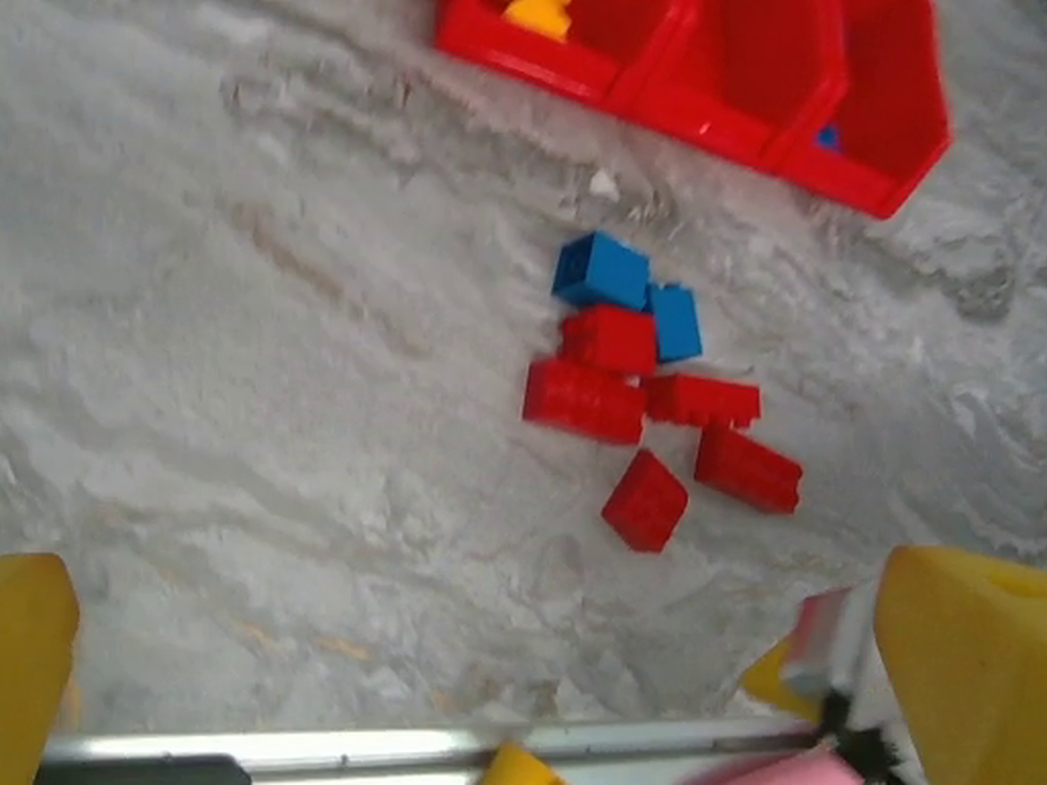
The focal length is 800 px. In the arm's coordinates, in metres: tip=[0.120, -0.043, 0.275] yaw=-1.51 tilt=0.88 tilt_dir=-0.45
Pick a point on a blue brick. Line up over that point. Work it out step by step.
Blue brick: at (599, 270)
Spot straight below the gripper: (135, 555)
Offset right in the image ≈ 0.210 m
Offset up in the image ≈ 0.142 m
Image right, in the arm's axes = (cos(yaw), sin(yaw)) = (cos(-1.51), sin(-1.51)) = (0.061, -0.998)
Image up, in the arm's axes = (-sin(yaw), cos(yaw)) = (0.998, 0.061)
Move = offset right · image right + offset up · image up = 0.210 · (0.061, -0.998) + 0.142 · (0.998, 0.061) = (0.155, -0.201) m
Target = tip + move = (0.120, -0.043) + (0.155, -0.201) = (0.275, -0.244) m
Distance to move = √(0.155² + (-0.201)²) = 0.254 m
Lined up before the move (within 0.02 m)? 0.254 ≥ 0.02, so no
